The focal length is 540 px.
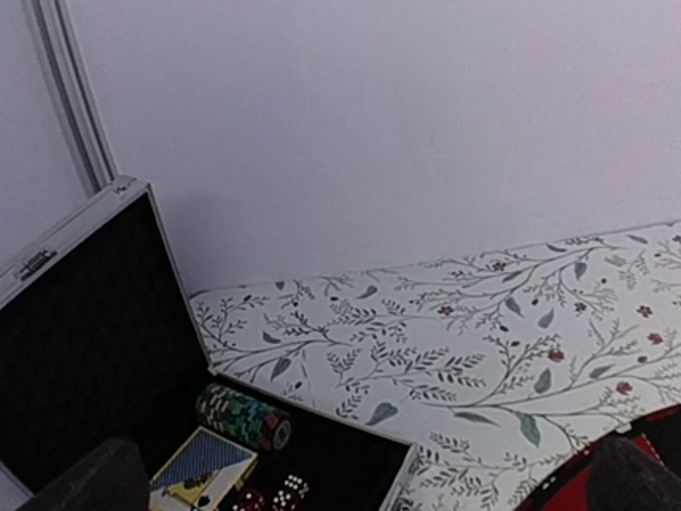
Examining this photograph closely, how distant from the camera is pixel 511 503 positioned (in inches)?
14.80

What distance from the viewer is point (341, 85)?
505 mm

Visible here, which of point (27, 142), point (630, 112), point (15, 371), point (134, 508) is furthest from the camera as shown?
point (630, 112)

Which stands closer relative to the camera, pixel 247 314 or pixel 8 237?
pixel 8 237

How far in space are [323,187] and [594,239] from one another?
33.2cm

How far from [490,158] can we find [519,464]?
1.023ft

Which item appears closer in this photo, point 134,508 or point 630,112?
point 134,508

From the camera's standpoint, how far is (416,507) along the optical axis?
39.1cm

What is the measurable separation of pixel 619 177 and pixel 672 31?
18.1cm

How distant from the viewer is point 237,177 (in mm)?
563

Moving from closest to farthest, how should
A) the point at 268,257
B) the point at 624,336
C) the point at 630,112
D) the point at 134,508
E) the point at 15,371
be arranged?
the point at 134,508, the point at 15,371, the point at 624,336, the point at 630,112, the point at 268,257

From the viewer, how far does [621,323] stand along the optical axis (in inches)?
19.53

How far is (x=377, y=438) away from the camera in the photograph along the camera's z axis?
41.4cm

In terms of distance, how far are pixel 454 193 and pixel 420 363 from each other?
19.0 centimetres

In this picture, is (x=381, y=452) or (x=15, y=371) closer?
(x=15, y=371)

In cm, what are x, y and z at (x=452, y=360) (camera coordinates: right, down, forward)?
(10.6, 10.1, 50.5)

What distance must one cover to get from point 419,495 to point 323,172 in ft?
1.083

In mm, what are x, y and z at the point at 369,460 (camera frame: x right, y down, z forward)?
(22, 161, 406)

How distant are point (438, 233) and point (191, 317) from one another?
0.294 m

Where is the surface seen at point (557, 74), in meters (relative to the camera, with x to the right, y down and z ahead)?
(0.220, -0.181, 0.497)

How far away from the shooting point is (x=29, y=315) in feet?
0.998

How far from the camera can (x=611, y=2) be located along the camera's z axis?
1.477 ft

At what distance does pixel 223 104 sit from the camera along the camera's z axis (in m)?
0.514
